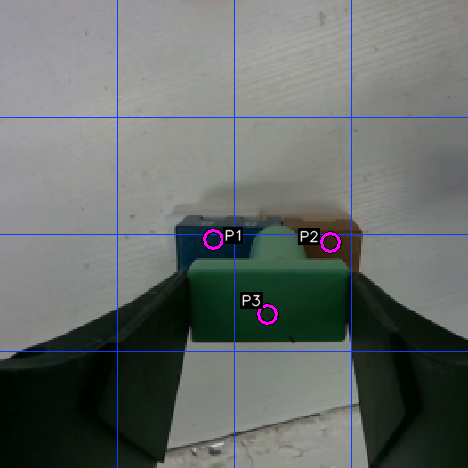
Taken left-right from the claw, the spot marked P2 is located 3 centimeters to the right.
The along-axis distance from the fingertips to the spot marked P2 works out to 6 centimeters.
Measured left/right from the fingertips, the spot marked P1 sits 3 centimeters to the left.
